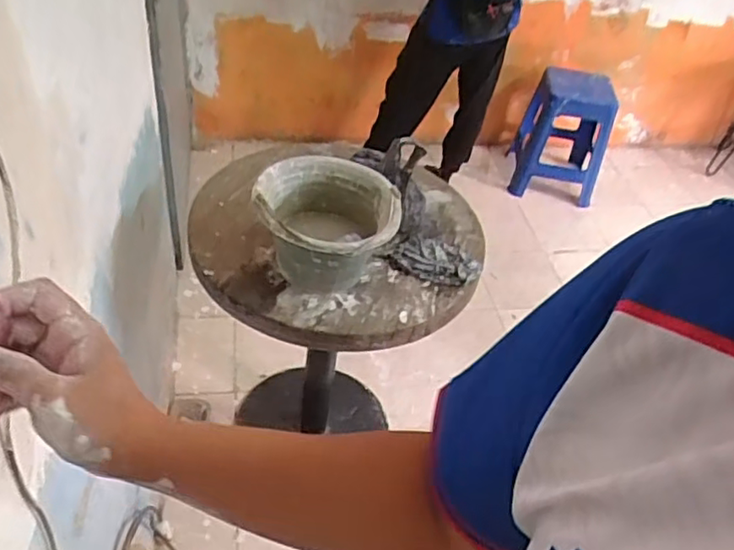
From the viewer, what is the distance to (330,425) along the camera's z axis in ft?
6.07

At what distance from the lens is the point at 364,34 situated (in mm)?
2689

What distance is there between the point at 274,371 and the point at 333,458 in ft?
5.03

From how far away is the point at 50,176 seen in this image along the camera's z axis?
80.4cm

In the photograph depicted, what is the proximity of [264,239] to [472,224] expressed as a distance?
0.45 m

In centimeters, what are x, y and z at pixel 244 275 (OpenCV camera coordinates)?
(-22.4, 0.1, 114.7)

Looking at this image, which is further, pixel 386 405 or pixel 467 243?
pixel 386 405

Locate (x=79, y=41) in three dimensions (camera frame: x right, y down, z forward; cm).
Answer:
(-55.9, -45.4, 122.2)

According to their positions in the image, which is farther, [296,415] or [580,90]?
[580,90]

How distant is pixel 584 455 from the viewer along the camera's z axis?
0.25 meters

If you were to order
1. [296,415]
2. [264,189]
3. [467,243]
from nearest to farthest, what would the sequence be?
[264,189], [467,243], [296,415]

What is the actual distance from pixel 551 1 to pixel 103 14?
1781mm

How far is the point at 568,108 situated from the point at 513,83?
0.25 meters

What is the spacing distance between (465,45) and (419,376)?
1.23 metres

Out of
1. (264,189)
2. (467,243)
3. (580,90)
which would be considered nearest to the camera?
(264,189)

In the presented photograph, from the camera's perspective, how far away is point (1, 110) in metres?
0.64

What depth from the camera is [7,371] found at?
372 mm

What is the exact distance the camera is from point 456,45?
7.341ft

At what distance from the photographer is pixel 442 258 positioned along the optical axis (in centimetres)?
123.5

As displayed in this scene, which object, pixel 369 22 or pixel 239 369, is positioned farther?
pixel 369 22

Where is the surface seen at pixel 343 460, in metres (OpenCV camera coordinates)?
(-0.016, 0.131, 0.445)

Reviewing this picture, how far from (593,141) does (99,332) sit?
2674 mm

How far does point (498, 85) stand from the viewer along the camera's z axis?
2610 mm
